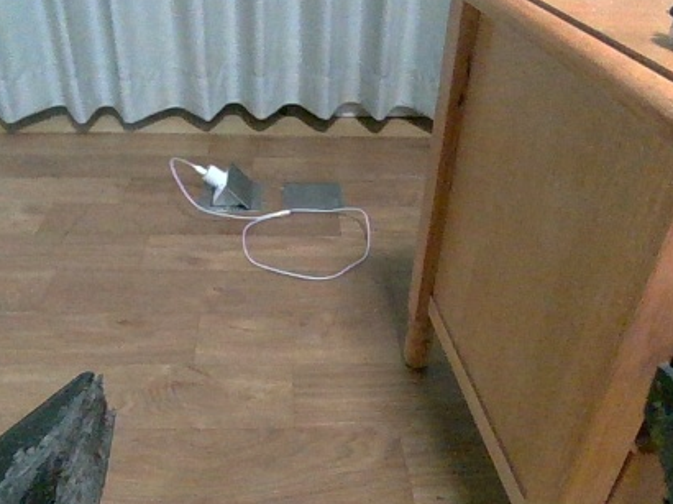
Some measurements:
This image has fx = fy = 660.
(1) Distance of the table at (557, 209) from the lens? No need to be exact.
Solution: The table at (557, 209) sits about 0.48 m away.
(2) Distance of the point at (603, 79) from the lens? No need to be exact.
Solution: The point at (603, 79) sits about 0.37 m away.
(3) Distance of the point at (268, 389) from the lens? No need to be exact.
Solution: The point at (268, 389) sits about 0.89 m away.
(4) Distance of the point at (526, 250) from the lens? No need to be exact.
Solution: The point at (526, 250) sits about 0.55 m away.
